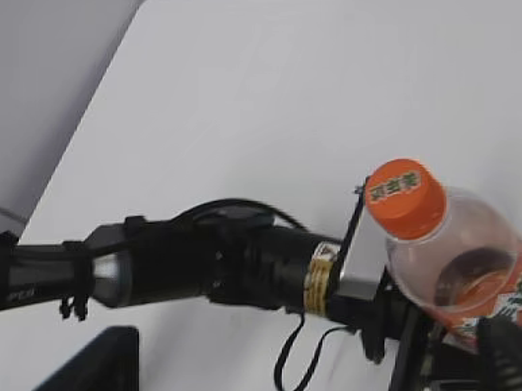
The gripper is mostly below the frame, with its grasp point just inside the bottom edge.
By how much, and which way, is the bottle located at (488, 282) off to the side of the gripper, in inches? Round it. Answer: right: 3
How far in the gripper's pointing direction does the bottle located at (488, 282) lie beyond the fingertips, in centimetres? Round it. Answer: 16
